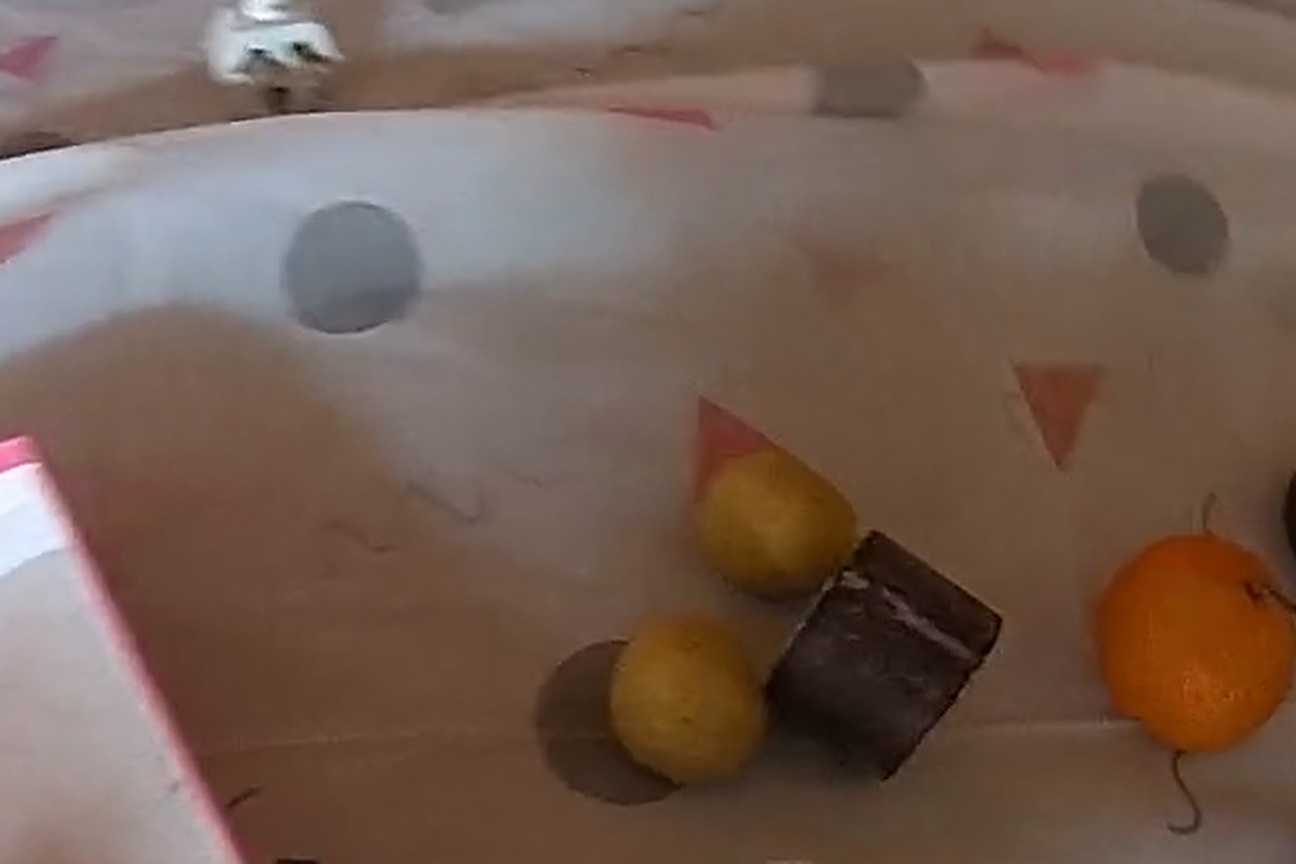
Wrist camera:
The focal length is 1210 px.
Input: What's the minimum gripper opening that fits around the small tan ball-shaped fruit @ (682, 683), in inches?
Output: 1.0 in
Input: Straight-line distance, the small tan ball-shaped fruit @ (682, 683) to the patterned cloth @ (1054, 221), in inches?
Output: 7.2 in
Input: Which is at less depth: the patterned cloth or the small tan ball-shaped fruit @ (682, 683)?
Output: The small tan ball-shaped fruit
